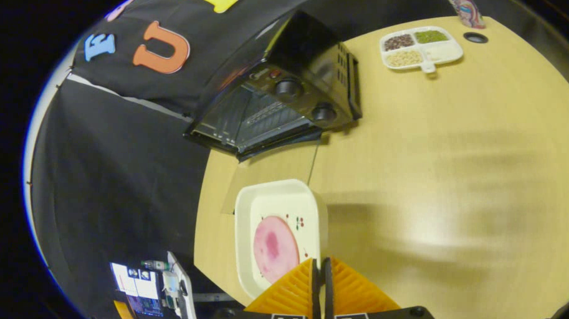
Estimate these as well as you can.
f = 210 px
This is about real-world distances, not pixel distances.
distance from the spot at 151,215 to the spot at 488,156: 1.400 m
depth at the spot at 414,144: 0.231 m
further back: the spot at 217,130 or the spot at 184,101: The spot at 184,101
